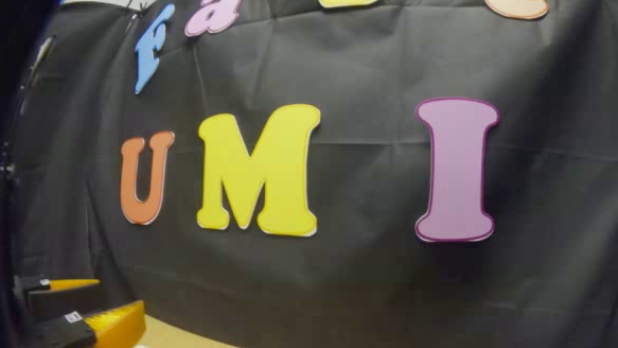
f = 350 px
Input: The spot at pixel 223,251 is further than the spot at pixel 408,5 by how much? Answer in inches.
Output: About 4.3 inches.
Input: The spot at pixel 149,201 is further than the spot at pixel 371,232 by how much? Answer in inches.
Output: About 10.0 inches.
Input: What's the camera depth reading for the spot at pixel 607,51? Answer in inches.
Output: About 22.8 inches.
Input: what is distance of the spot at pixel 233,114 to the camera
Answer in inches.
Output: About 32.2 inches.
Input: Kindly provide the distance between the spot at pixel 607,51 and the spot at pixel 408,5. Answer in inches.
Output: About 19.6 inches.
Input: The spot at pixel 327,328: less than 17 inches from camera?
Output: No.
